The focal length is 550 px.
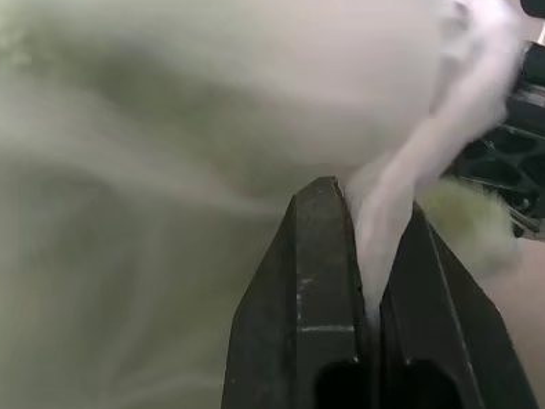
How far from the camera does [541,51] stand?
138 millimetres

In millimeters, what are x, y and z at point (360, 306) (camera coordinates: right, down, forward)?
(10, 12, 64)

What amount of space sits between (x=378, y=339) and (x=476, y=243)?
69mm

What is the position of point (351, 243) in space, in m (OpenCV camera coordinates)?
(0.010, 0.005, 0.069)

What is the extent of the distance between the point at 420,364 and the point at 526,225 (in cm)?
11.0

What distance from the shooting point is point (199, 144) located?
0.085 m

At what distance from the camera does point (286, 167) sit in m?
0.086

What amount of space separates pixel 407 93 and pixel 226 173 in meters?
0.031

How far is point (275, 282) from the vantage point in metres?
0.067

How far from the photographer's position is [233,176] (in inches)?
3.43

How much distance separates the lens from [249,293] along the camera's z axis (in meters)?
0.068

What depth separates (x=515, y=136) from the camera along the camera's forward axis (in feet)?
0.424

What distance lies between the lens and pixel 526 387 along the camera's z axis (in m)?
0.059

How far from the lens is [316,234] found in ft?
0.231

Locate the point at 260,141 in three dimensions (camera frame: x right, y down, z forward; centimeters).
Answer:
(-0.2, -1.0, 8.5)
